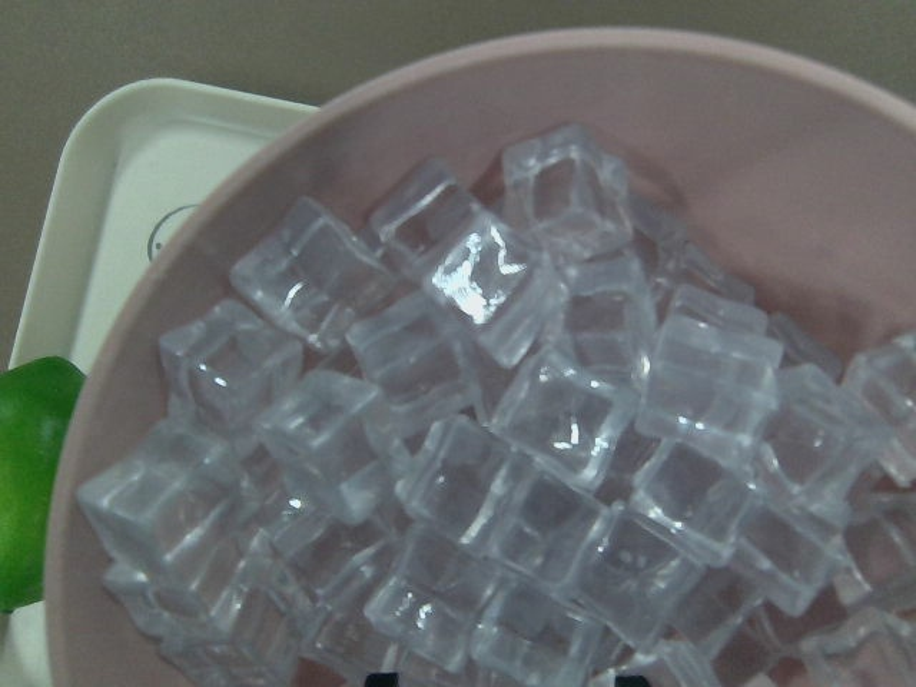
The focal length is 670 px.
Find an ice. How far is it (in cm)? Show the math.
Pixel: (309, 278)
Edge pixels: (269, 236), (355, 320)
Size in pixels = sqrt((355 - 269)**2 + (320 - 236)**2) = 120 px
Real size ~ 2.5 cm
Distance from the camera = focal length * real size / size in pixels = 670 * 2.5 / 120 = 14.0 cm
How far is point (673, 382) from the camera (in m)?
0.14
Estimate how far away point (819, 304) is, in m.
0.16
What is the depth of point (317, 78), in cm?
22.3
